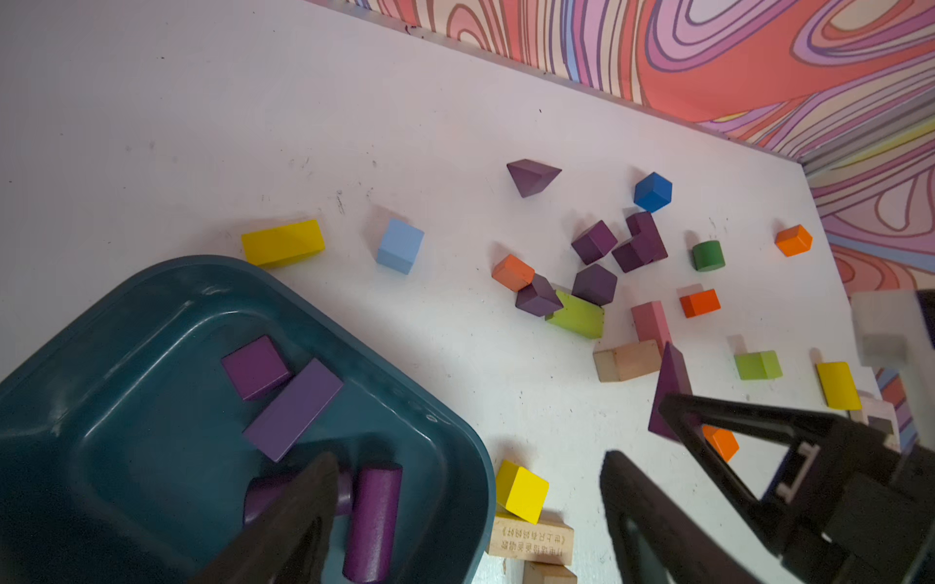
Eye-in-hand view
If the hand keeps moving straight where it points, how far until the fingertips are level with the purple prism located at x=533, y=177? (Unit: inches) 11.2
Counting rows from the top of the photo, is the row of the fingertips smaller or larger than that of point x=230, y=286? larger
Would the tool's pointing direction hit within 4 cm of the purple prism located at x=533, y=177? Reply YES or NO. NO
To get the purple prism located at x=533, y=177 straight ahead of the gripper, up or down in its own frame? up
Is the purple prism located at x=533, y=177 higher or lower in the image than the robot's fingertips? higher
